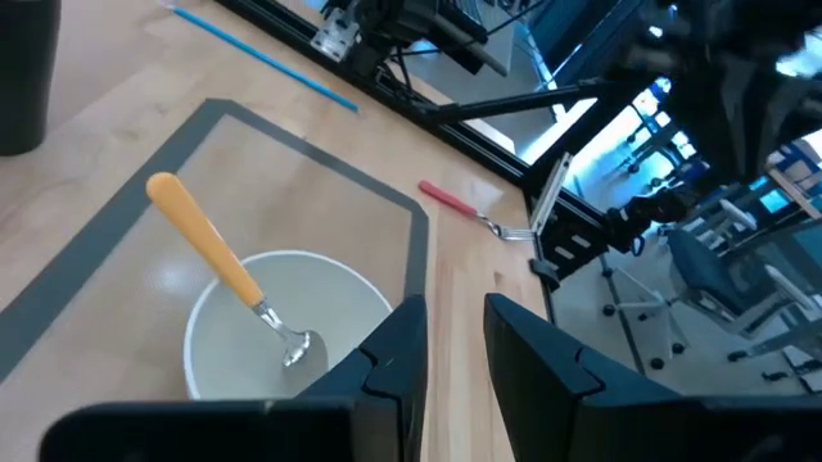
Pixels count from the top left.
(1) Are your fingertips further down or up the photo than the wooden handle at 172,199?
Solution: down
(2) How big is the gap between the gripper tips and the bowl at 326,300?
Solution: 23.2 centimetres
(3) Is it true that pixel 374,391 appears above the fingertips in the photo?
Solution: no
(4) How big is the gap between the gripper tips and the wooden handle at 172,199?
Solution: 19.0 centimetres
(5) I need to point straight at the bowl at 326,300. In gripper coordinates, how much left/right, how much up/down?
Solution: left by 7.9 centimetres, then down by 10.4 centimetres
